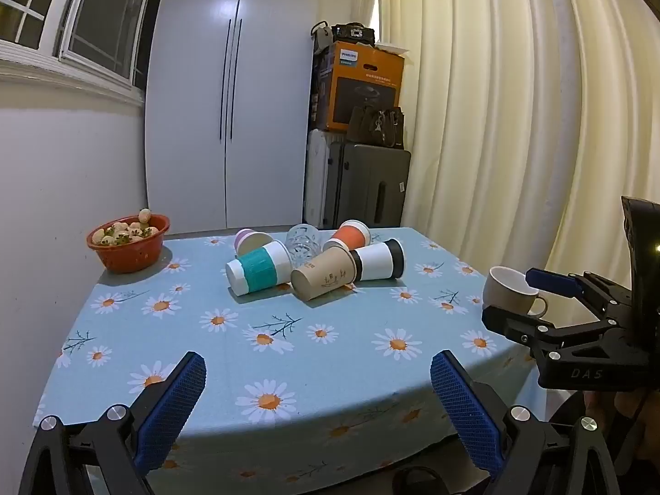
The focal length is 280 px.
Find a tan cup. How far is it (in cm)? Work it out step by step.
Pixel: (330, 270)
Opposite edges: (292, 285), (352, 259)
Apparent size = sqrt((352 - 292)^2 + (285 - 259)^2) = 65 px
True size: about 10.2 cm
Depth = focal length * true size / apparent size = 280 * 10.2 / 65 = 43.9 cm
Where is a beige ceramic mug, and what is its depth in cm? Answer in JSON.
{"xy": [507, 290], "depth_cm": 37.6}
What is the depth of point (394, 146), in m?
1.330
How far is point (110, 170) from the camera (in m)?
0.920
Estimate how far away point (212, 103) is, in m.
1.324
